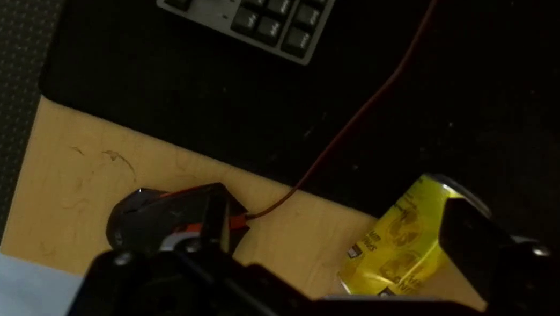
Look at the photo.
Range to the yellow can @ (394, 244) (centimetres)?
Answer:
Around 30.8 cm.
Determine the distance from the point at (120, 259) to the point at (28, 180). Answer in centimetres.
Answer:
Around 27.7 cm.
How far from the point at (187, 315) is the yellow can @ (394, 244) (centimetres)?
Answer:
Around 22.7 cm.
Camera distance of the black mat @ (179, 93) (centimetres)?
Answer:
Around 33.0 cm.
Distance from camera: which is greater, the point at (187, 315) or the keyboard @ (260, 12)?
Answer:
The keyboard @ (260, 12).
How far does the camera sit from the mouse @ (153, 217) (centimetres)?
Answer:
Around 30.5 cm.
